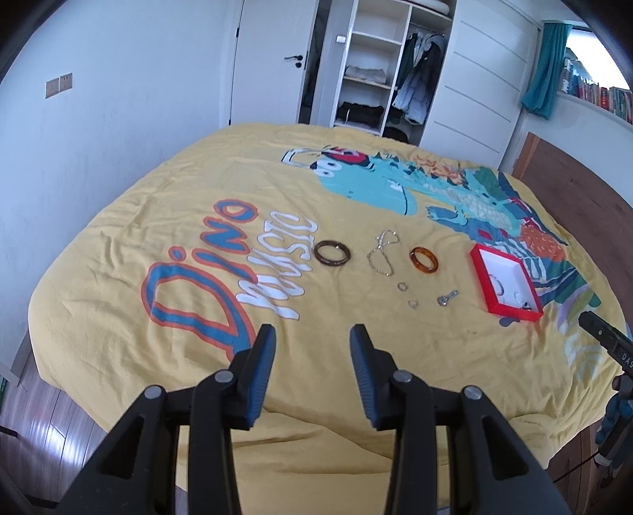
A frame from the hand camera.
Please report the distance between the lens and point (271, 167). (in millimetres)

Roughly 724 millimetres.

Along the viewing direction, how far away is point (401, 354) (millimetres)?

I'd estimate 345 millimetres.

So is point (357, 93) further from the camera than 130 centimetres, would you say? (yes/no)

yes

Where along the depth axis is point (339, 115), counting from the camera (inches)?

Roughly 63 inches.

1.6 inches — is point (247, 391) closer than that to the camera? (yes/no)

no

